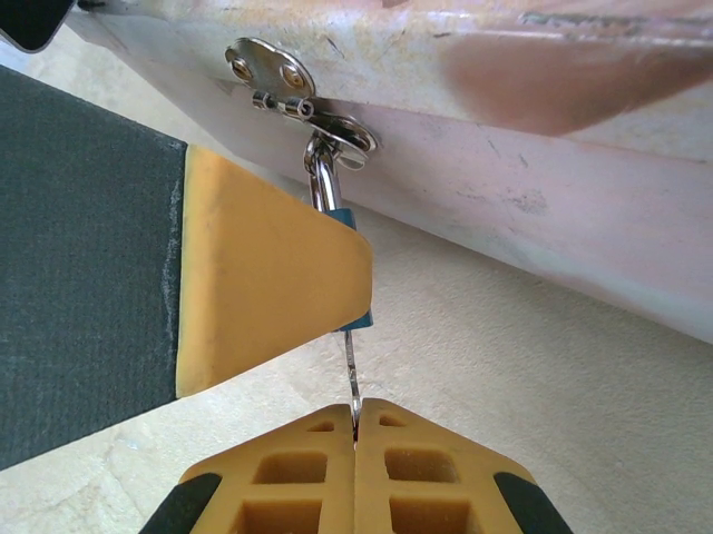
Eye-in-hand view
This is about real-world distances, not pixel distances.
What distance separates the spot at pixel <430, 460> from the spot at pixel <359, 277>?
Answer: 34 mm
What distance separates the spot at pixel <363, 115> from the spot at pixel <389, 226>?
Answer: 83 mm
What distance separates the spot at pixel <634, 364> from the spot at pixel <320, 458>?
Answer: 90 mm
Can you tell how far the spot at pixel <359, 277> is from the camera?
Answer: 84 mm
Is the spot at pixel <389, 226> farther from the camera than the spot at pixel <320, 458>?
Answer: Yes
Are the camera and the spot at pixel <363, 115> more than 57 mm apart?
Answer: Yes
